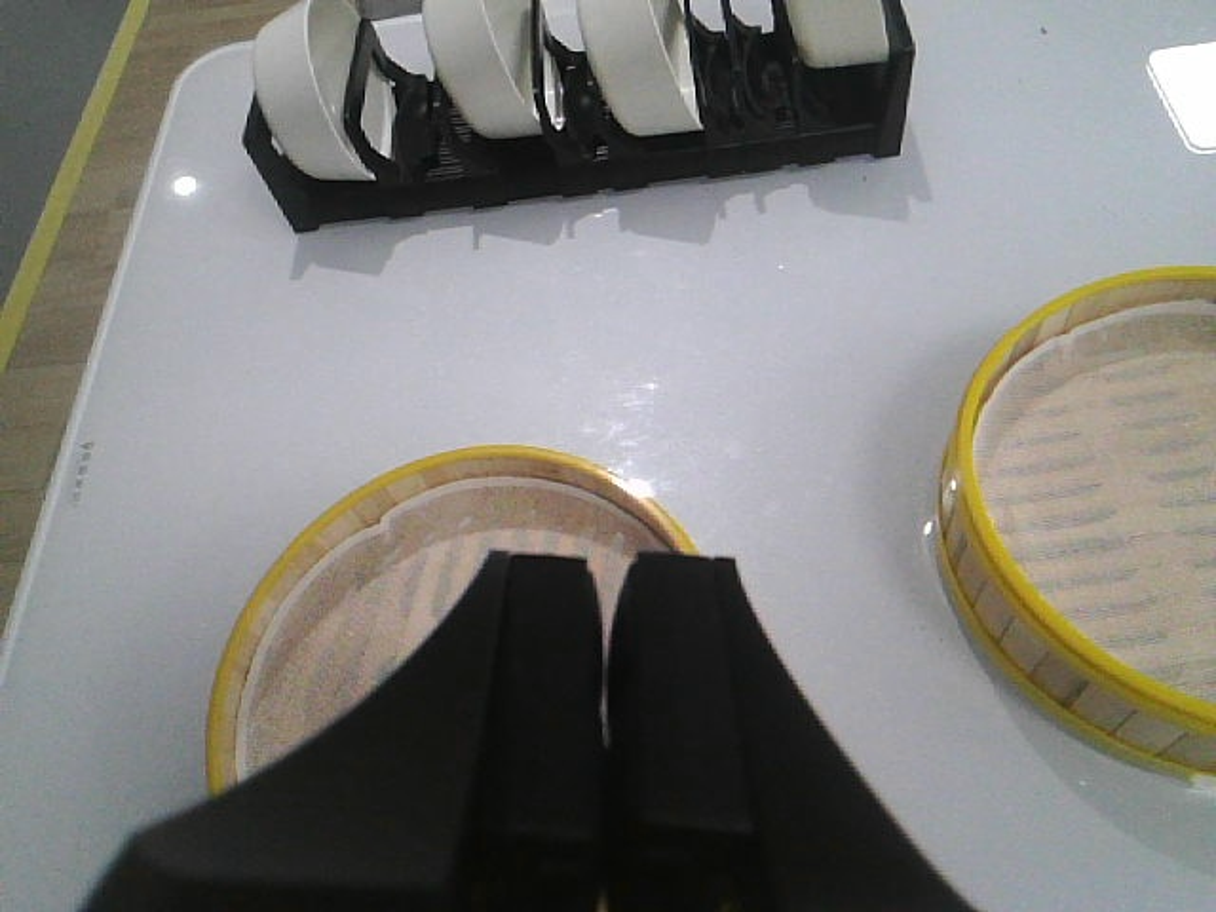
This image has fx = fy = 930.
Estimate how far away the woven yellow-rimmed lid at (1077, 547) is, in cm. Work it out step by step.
True size ~ 19.5 cm
Edges: (1077, 291), (1077, 728)
Apparent size = 728 - 291 = 437 px
Distance = focal length * true size / apparent size = 930 * 19.5 / 437 = 41.5 cm
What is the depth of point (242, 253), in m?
0.629
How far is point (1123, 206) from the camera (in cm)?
54.3
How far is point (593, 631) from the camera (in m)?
0.098
